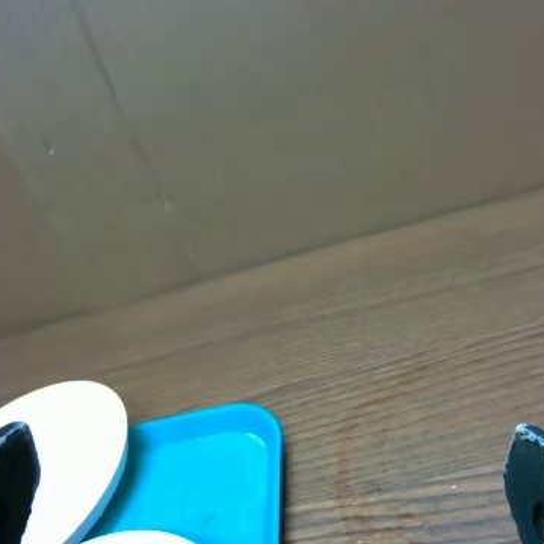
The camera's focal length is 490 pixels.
Is the gripper going to be short of the white plate seen at (x=73, y=413) even after moving 51 cm in the direction it points?
Answer:
No
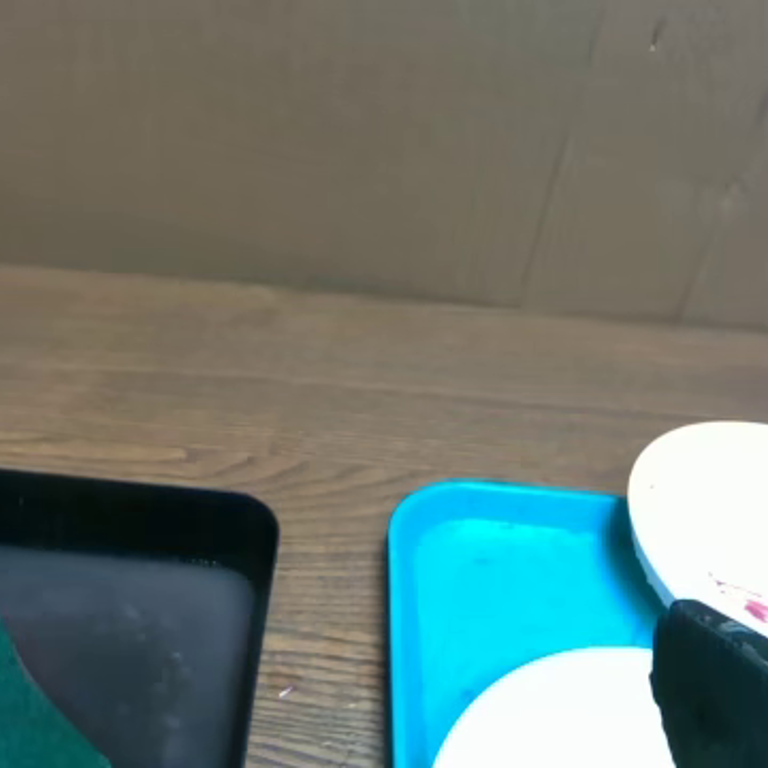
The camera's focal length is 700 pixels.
Is the gripper going to be short of the black tray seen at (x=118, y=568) even after moving 31 cm in the direction it points?
Answer:
No
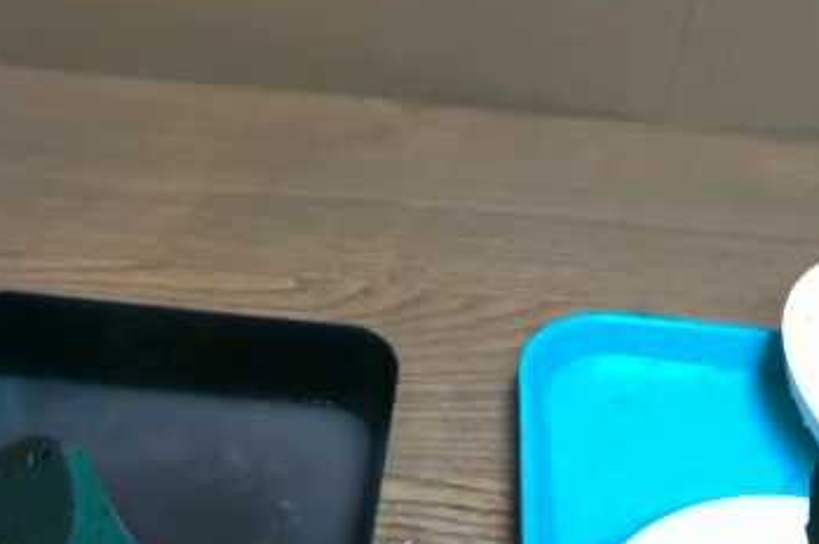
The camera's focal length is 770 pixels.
Is the gripper going to be short of the black tray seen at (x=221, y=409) even after moving 8 cm in the direction it points?
Answer:
Yes
